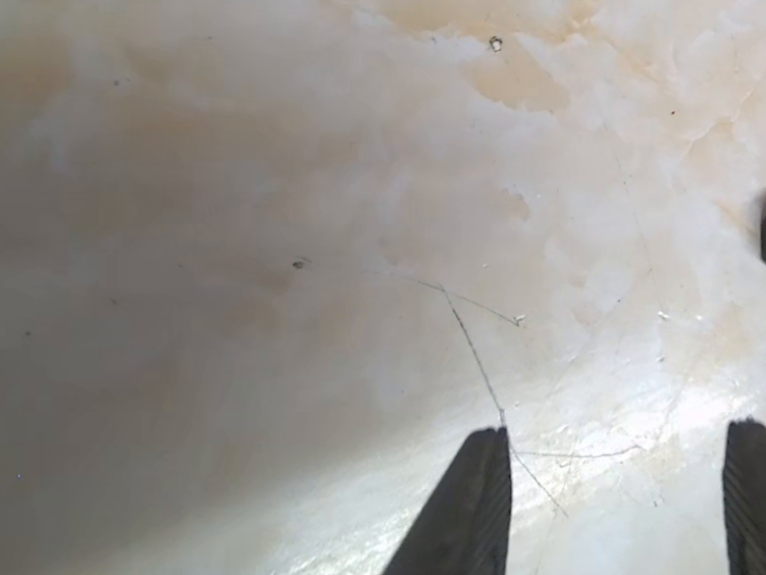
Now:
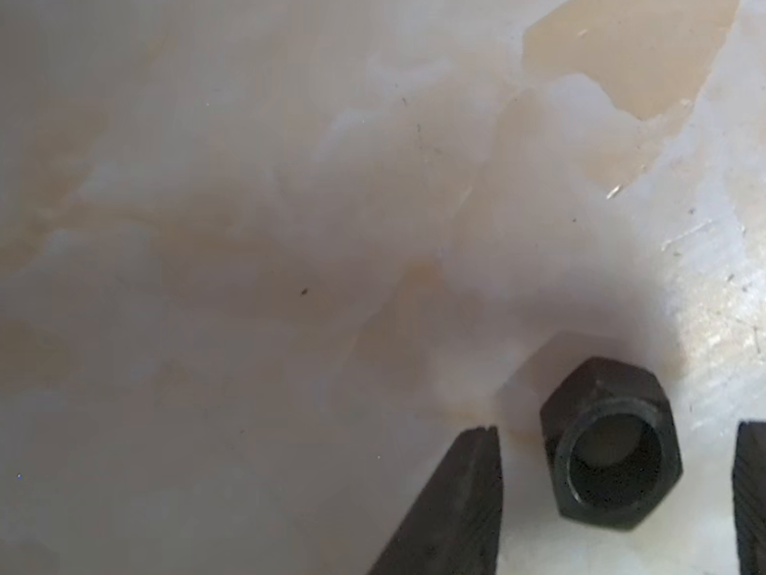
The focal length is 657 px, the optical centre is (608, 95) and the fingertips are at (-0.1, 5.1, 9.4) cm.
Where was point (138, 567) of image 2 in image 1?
[566, 232]
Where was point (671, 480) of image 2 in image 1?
out of view
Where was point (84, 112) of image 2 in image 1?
out of view
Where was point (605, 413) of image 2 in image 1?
out of view
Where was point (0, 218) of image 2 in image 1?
[554, 17]
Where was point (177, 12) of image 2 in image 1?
out of view
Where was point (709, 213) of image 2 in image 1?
out of view
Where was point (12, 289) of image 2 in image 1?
[549, 55]
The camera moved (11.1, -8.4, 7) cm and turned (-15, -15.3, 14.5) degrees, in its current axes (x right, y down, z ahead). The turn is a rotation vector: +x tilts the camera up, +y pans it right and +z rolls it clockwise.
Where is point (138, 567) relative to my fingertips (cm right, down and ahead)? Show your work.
In image 1: (566, 232)
Lens distortion: small
With the camera's turn undone = (566, 232) rotated by (15, 15.3, -14.5) degrees = (756, 44)
Shift in x = 756 - 138 = 618 px
Pixels from centre = 756 - 608 = 148 px
Depth = (focal length * move right - pixels from centre * move ahead) / shift = (657 * 11.1 - 148 * 7) / 618 = (7292.7 - 1036) / 618 = 6256.7 / 618 = 10.1 cm
Right of the camera ≈ -7.2 cm
Down from the camera ≈ 6.8 cm
Offset = (right, down, depth) - fingertips = (-7.2, 6.8, 10.1) - (-0.1, 5.1, 9.4) = (-7.1, 1.7, 0.7) cm
Would the fingertips close on that exact spot? no
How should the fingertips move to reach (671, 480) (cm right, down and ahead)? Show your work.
In image 1: out of view, so can't triangulate
Depth by eye ≈ 10.4 cm
Right of the camera ≈ 1.0 cm
Down from the camera ≈ 5.7 cm
Offset = (right, down, depth) - fingertips = (1.0, 5.7, 10.4) - (-0.1, 5.1, 9.4) = (1.1, 0.6, 1.0) cm
Would the fingertips close on that exact spot? maybe
